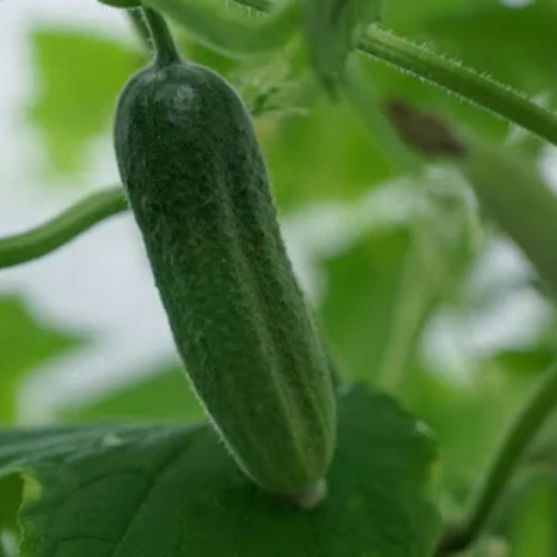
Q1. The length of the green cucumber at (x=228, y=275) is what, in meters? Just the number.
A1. 0.12

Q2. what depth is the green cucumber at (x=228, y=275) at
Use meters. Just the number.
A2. 0.57

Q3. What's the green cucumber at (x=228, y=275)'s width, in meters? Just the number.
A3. 0.03

